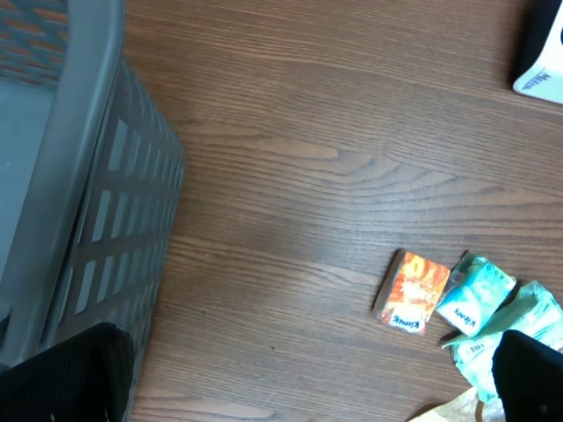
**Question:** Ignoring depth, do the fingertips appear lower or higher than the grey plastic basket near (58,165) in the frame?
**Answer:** lower

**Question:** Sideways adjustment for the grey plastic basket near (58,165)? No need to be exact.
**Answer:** left: 8 centimeters

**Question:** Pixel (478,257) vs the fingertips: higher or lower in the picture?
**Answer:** higher

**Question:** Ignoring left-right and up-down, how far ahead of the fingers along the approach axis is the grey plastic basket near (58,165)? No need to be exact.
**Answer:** approximately 4 centimeters

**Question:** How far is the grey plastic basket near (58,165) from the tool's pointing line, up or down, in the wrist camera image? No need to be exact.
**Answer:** up: 3 centimeters

